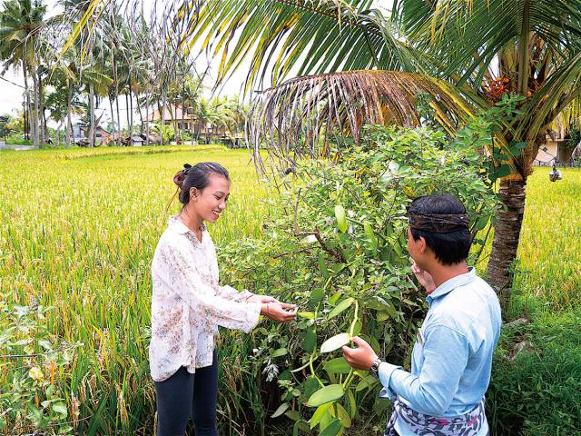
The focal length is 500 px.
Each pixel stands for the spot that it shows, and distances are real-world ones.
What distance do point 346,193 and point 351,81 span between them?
28.0 inches

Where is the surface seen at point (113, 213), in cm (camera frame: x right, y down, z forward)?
(-192, -5, 548)

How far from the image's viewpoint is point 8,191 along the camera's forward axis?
7.22 metres

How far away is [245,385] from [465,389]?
56.3 inches

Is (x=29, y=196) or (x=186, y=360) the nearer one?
(x=186, y=360)

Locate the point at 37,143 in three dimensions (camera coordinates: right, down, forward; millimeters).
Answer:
(-14834, -4394, 29547)

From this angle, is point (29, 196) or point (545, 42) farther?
point (29, 196)

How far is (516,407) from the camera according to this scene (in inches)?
88.7

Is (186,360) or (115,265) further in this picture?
(115,265)

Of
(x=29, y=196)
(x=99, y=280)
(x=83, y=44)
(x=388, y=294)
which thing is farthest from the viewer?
(x=29, y=196)

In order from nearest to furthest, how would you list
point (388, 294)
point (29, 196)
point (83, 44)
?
point (388, 294)
point (83, 44)
point (29, 196)

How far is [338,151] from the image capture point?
2424 mm

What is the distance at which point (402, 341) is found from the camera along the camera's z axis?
1.95m

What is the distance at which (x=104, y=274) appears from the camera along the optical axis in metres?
3.43

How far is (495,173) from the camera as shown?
8.06ft

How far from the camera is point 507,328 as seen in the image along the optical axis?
9.15 feet

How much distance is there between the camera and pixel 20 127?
6034cm

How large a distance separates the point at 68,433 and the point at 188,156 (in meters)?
20.5

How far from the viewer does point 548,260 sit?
13.2 ft

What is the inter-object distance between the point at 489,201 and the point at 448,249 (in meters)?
0.77

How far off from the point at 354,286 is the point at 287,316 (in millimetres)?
236

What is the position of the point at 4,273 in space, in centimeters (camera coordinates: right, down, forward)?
(-187, 37, 330)

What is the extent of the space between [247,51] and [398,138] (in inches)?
47.8
